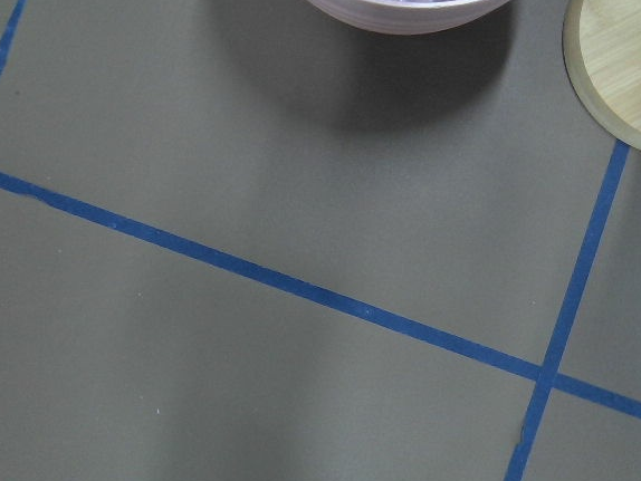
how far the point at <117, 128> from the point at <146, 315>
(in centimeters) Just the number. 12.1
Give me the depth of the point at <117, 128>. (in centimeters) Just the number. 33.4
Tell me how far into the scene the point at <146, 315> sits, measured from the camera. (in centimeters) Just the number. 32.4
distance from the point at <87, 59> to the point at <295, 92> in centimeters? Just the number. 13.7
